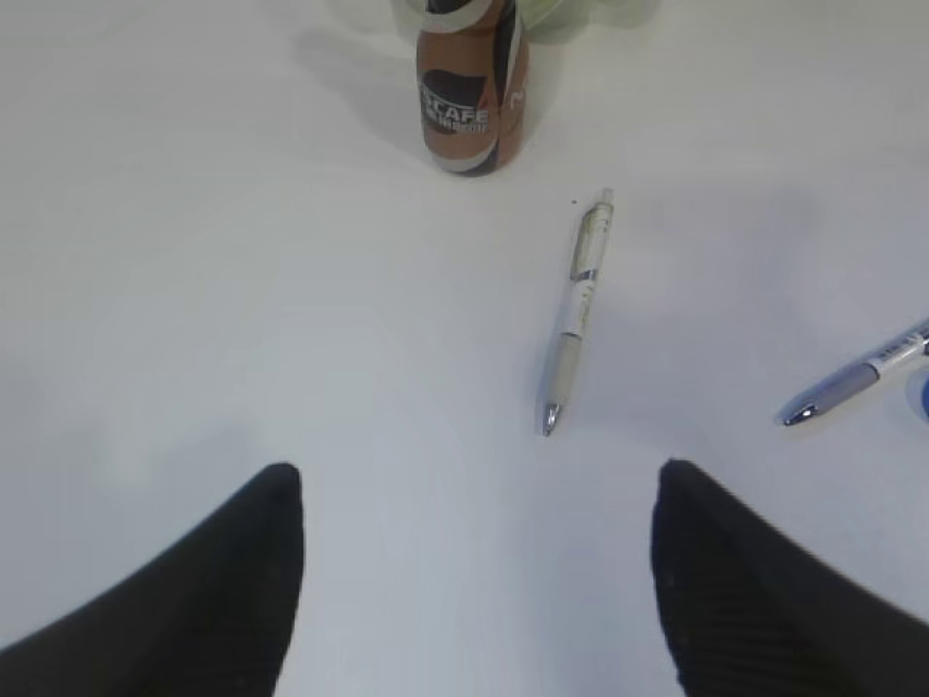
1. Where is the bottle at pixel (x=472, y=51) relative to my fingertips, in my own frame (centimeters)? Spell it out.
Left zero centimetres, then up seven centimetres, then forward twenty-five centimetres
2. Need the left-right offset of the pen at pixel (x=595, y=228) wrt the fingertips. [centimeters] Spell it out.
Right seven centimetres
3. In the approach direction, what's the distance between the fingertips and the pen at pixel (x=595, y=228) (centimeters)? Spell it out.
Twenty-nine centimetres
